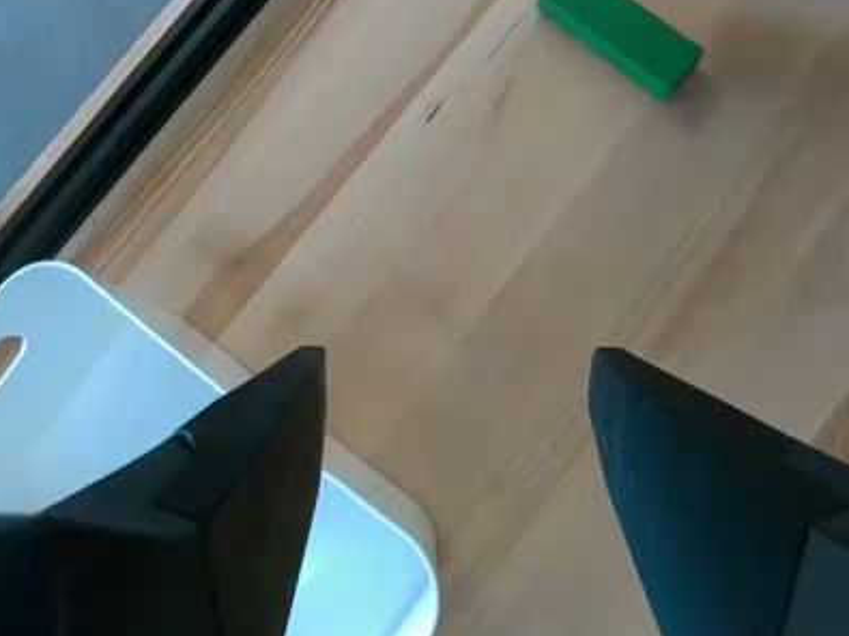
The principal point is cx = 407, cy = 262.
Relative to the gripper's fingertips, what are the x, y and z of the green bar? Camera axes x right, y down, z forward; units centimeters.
(8.6, -12.3, 19.9)

